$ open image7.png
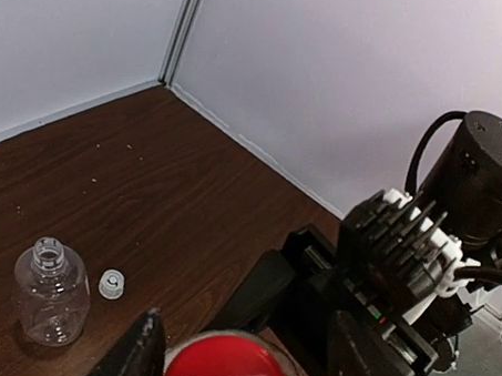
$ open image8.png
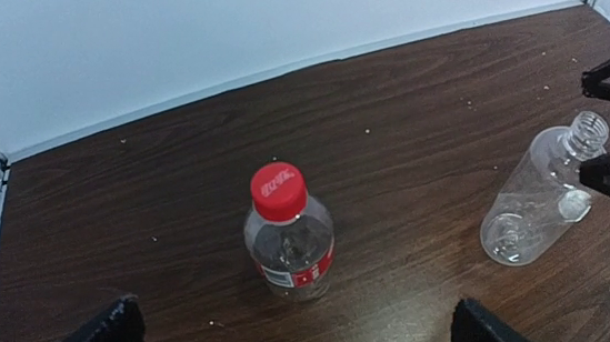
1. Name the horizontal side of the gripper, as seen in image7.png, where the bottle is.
Left
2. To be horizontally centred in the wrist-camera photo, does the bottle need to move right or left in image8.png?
Left
